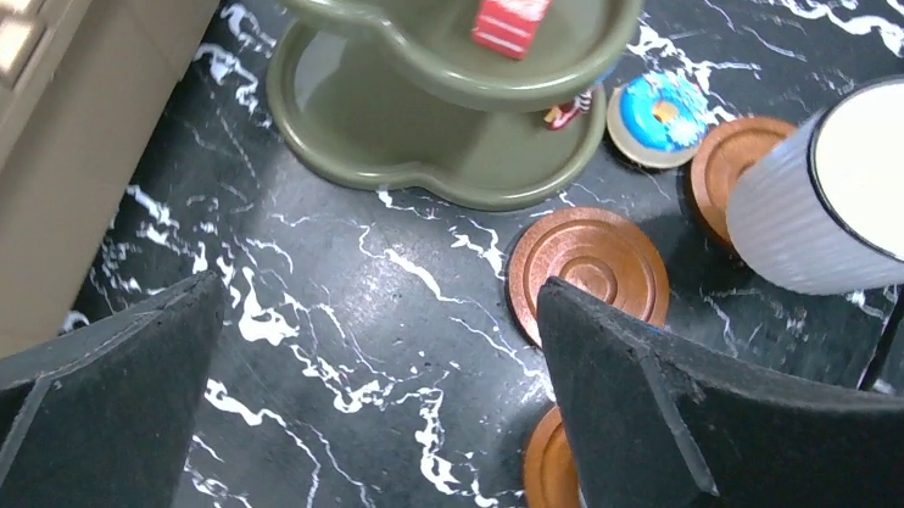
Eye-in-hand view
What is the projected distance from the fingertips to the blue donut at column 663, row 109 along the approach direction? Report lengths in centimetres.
roughly 22 cm

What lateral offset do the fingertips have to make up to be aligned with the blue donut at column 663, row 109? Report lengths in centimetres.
right: 20 cm

